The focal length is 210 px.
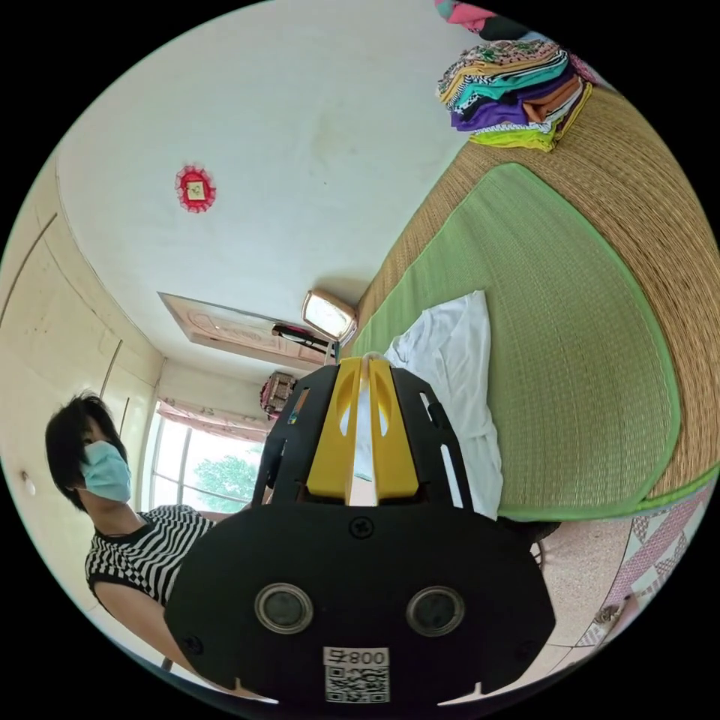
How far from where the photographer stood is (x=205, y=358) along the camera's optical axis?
8.721ft

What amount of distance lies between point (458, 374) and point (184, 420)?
160.77 inches

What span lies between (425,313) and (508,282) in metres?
0.27

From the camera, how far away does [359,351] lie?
1154 mm

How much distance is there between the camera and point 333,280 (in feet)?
4.03

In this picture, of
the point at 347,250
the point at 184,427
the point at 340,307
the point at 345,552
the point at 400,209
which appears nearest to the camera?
the point at 345,552

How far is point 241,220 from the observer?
32.62 inches

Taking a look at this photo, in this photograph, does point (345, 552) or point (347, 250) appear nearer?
point (345, 552)

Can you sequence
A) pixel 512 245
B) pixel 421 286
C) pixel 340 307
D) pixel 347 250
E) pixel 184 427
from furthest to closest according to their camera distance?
1. pixel 184 427
2. pixel 340 307
3. pixel 347 250
4. pixel 421 286
5. pixel 512 245

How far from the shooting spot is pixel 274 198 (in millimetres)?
731

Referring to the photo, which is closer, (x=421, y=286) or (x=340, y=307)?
(x=421, y=286)

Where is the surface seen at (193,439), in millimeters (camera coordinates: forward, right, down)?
(2924, -3093, 1330)

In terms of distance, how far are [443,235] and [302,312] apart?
1.14m

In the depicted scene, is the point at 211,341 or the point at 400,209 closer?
the point at 400,209

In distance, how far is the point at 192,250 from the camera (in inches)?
38.24

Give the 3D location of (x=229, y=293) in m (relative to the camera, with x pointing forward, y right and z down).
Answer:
(1.381, -1.043, -0.569)

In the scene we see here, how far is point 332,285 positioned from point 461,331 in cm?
103.6

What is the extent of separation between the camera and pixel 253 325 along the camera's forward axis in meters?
1.84

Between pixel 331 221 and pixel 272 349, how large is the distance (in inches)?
72.99

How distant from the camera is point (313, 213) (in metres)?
0.81

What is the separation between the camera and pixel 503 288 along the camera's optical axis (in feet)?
1.07

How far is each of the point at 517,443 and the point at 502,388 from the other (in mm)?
94

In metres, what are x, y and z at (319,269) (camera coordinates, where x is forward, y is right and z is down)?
(1.151, -0.257, -0.576)
